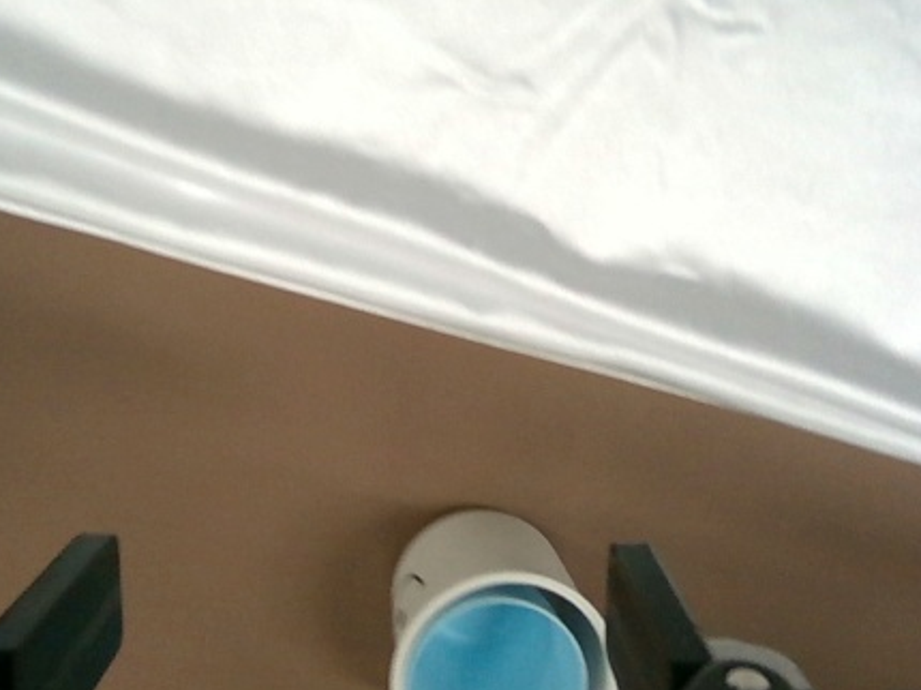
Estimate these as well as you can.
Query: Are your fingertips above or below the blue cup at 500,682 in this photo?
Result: above
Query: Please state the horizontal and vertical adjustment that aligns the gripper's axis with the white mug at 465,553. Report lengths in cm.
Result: 3.1 centimetres right, then 8.2 centimetres down
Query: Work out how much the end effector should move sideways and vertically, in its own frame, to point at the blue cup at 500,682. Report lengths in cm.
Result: 4.4 centimetres right, then 12.7 centimetres down
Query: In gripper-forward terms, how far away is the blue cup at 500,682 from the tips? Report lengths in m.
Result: 0.171 metres
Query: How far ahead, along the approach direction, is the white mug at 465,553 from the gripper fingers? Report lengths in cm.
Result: 19.5 centimetres
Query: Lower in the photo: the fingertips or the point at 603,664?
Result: the point at 603,664
